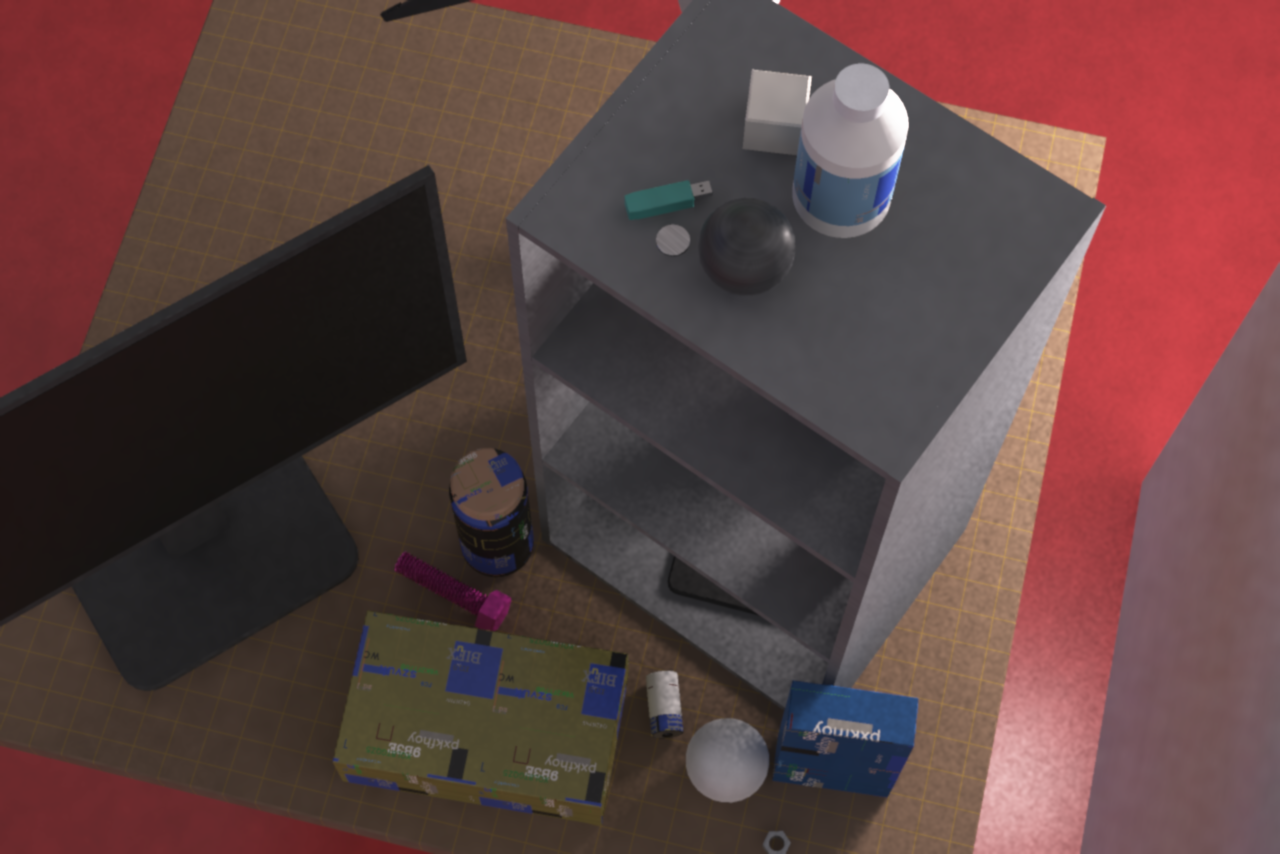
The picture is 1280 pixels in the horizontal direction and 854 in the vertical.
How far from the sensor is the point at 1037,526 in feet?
8.74

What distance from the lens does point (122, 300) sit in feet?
6.24

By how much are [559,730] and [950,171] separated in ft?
2.00

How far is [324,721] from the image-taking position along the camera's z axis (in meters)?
1.76

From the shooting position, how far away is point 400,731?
5.533ft

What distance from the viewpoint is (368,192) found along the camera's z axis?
6.382 ft

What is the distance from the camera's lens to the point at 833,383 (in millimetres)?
1242

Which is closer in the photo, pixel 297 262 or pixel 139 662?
pixel 297 262

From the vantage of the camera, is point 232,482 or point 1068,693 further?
point 1068,693

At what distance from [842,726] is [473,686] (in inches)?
12.02

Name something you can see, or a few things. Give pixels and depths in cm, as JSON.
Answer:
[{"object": "monitor", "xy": [217, 432], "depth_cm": 162.5}, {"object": "plug", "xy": [665, 199], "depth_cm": 127.4}]

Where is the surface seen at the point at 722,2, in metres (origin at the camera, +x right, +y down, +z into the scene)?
(0.052, -0.265, 1.340)

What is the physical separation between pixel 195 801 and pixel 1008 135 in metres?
1.25

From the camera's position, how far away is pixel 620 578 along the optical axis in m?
1.80

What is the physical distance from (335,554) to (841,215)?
27.77 inches

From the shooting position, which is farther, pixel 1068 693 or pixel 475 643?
pixel 1068 693

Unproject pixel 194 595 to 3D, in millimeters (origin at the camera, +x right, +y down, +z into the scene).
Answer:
(-372, 141, 1789)

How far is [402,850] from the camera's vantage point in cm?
250.9
